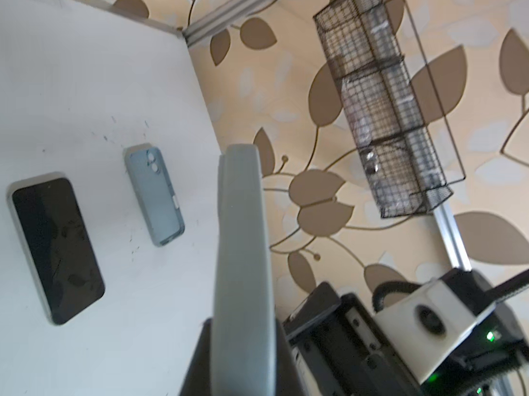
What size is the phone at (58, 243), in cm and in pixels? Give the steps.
True size ≈ 14.5 cm
Opposite edges: (38, 184), (81, 311)
Apparent size = √((81 − 38)² + (311 − 184)²) = 134 px
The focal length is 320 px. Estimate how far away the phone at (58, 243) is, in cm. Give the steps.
Distance from the camera = focal length × true size ÷ apparent size = 320 × 14.5 ÷ 134 = 34.6 cm
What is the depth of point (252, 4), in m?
0.76
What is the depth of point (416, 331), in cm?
22.6
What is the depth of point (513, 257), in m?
0.60
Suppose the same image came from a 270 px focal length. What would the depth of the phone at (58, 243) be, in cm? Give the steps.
Distance from the camera = focal length × true size ÷ apparent size = 270 × 14.5 ÷ 134 = 29.2 cm
